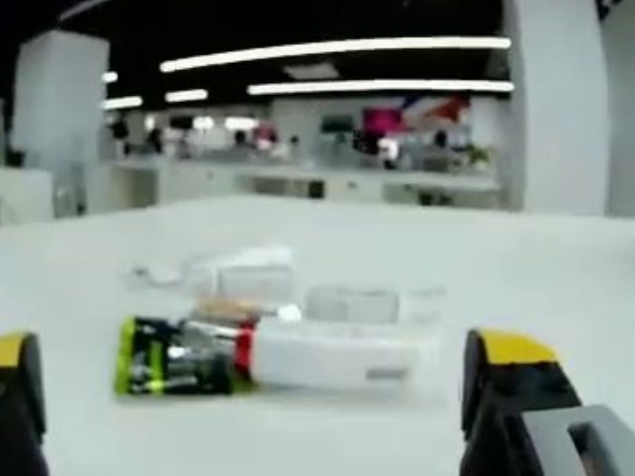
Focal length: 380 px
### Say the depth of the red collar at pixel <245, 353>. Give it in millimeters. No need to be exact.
~250 mm

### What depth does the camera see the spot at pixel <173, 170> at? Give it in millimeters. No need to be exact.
~3066 mm

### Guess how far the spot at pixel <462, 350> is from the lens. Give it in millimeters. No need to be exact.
~305 mm

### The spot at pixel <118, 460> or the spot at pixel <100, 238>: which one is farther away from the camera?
The spot at pixel <100, 238>

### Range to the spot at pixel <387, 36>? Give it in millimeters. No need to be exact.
~4003 mm

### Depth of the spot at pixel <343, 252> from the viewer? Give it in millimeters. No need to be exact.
~651 mm

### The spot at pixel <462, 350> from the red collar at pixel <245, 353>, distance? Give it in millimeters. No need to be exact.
~185 mm

